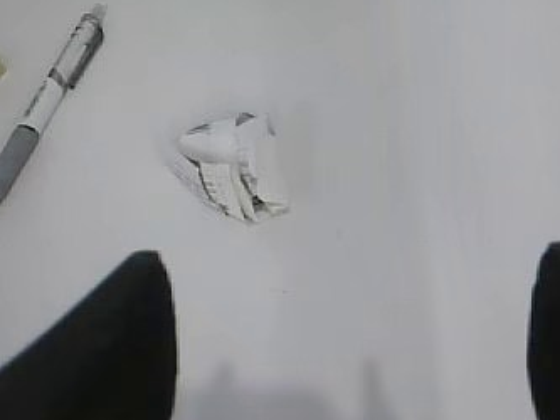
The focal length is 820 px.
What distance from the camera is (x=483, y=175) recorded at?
404 mm

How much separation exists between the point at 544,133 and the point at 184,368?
212 millimetres

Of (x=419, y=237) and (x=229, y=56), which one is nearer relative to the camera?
(x=419, y=237)

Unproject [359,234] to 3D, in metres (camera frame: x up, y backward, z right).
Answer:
(-0.012, -0.390, 0.037)

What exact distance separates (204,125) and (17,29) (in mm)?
135

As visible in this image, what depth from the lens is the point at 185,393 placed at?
0.36 m

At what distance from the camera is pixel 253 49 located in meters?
0.46

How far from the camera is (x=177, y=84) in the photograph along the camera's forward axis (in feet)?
1.46

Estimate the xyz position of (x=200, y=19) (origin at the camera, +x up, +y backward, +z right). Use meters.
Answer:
(0.109, -0.471, -0.045)

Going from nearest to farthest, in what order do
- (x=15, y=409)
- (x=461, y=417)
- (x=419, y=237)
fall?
(x=15, y=409), (x=461, y=417), (x=419, y=237)

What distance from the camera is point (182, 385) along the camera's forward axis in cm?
35.7

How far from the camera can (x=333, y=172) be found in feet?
1.34

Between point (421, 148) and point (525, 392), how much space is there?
0.13 meters

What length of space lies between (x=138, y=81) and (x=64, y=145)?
0.171 feet

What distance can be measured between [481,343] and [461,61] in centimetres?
16.5

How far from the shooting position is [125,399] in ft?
0.33

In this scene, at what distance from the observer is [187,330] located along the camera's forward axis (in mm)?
370

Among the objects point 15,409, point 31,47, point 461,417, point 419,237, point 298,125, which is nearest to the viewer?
point 15,409

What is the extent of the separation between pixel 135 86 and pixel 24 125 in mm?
59

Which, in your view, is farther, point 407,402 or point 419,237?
point 419,237

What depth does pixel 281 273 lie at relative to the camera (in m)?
0.38

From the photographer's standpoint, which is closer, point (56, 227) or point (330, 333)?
point (330, 333)

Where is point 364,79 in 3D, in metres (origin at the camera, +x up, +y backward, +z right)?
(0.070, -0.441, 0.045)
